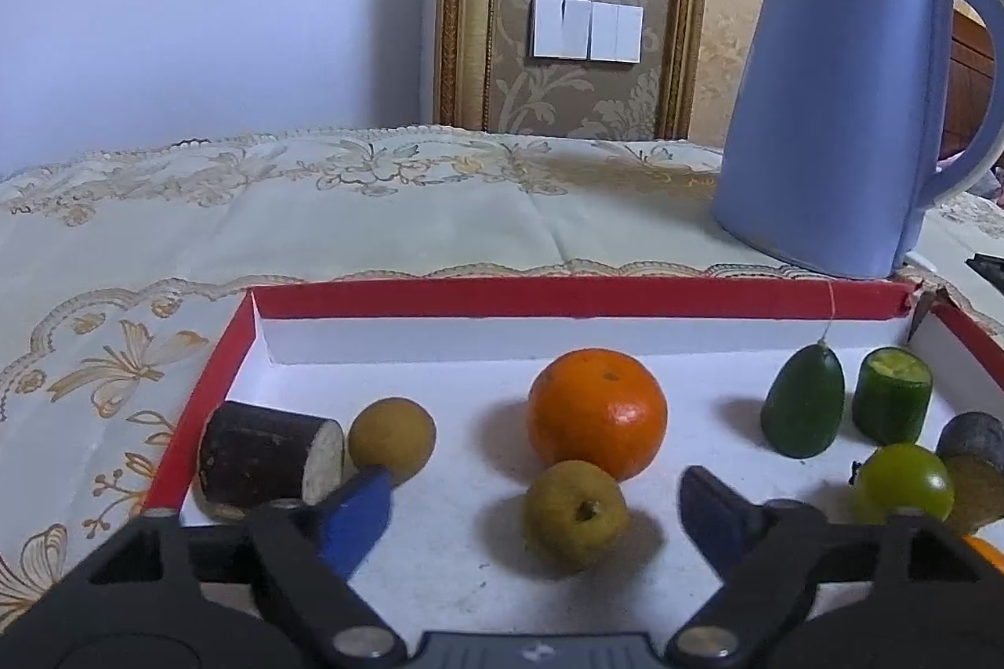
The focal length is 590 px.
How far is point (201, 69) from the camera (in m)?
0.671
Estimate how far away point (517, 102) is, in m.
0.786
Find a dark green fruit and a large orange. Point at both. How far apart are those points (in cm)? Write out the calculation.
Dark green fruit: at (803, 407), depth ≈ 18.8 cm
Large orange: at (594, 407), depth ≈ 16.2 cm
Gap in the image plane ≈ 7.7 cm
Depth gap = 18.8 - 16.2 = 2.6 cm
Straight-line distance = √(gap in the image plane² + depth gap²) = √(7.7² + 2.6²) = 8.1 cm
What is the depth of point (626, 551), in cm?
15.9
